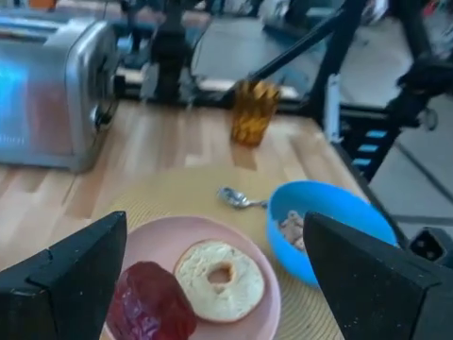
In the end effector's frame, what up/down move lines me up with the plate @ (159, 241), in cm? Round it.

16 centimetres down

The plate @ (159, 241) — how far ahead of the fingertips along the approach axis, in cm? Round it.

approx. 24 centimetres

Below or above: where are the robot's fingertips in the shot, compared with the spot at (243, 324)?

above

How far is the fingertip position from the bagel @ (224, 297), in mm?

approx. 246 millimetres

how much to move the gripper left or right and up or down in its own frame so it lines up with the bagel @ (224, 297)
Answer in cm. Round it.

2 centimetres right / 18 centimetres down

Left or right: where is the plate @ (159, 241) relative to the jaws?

left

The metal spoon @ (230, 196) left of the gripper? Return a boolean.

false

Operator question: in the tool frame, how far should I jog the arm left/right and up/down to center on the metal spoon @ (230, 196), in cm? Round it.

5 centimetres right / 15 centimetres down

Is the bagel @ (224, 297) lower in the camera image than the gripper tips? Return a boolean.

true

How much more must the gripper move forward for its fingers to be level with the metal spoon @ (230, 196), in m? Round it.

approx. 0.35 metres

